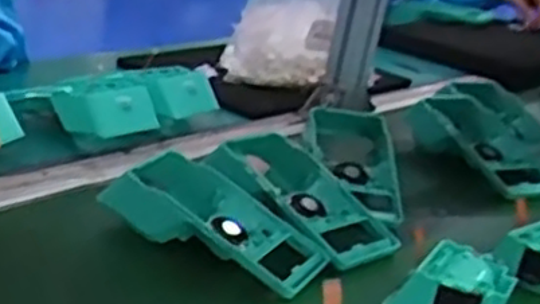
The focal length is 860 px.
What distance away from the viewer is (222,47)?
1249 millimetres

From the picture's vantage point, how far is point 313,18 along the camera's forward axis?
1.14 metres

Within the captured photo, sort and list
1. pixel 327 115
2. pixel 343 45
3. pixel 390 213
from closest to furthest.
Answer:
1. pixel 390 213
2. pixel 327 115
3. pixel 343 45

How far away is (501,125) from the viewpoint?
108.1 cm

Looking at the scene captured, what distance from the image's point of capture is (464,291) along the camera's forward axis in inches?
25.66

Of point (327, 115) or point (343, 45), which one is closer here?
point (327, 115)

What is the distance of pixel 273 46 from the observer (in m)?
1.16

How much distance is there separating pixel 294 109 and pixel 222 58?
167 millimetres

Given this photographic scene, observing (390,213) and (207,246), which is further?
(390,213)

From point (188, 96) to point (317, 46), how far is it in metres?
0.24

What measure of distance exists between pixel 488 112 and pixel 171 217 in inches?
21.02

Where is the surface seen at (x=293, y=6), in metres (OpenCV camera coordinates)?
(0.028, -0.189, 1.156)

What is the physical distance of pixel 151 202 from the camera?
0.70 meters

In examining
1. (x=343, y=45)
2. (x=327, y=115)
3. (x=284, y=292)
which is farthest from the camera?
(x=343, y=45)

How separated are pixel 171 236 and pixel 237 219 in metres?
0.07

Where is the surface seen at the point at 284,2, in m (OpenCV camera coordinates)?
(0.016, -0.195, 1.159)

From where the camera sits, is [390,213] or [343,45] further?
[343,45]

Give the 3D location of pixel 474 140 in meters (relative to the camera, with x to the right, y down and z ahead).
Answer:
(0.228, -0.011, 1.028)

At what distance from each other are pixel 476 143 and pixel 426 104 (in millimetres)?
76

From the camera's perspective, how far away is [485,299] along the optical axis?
2.149 ft

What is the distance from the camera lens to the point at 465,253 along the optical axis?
2.318ft

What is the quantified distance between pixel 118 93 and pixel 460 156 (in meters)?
0.39

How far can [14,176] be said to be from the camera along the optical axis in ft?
2.50
